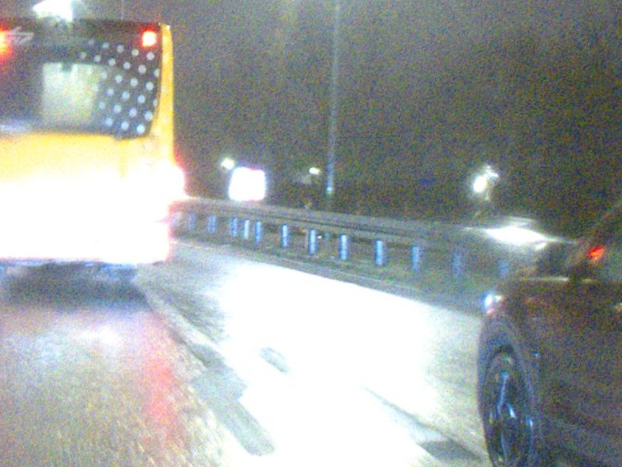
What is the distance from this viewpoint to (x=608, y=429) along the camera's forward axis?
6.11 metres

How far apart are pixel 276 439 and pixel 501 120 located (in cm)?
4742

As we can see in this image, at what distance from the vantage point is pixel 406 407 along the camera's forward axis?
883 centimetres

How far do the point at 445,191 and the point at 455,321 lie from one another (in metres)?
27.6

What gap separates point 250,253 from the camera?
76.0 feet

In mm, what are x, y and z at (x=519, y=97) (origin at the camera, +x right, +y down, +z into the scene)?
(7671, -4844, 51743)

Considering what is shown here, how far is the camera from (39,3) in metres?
14.5

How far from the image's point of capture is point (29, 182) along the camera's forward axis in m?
14.6

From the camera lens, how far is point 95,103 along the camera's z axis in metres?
14.8

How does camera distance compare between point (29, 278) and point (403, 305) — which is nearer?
point (29, 278)

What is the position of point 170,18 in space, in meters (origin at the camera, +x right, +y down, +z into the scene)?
(-1.55, -2.26, 14.91)

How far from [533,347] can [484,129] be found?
45226 millimetres

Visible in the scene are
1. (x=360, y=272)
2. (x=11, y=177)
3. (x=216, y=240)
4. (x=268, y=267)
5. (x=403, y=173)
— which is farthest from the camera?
(x=403, y=173)

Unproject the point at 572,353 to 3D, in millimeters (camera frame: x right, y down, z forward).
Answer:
(1206, 529, 6588)

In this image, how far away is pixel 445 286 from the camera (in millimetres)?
16714

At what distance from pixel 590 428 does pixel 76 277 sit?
9146mm

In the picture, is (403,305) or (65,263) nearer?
(65,263)

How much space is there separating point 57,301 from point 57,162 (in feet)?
4.75

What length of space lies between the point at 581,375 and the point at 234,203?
19.5 meters

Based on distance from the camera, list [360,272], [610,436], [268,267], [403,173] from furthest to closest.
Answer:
[403,173], [268,267], [360,272], [610,436]

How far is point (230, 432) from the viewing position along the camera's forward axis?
7.73 metres

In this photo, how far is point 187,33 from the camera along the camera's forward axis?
14907 millimetres

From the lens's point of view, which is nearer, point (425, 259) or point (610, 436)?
point (610, 436)
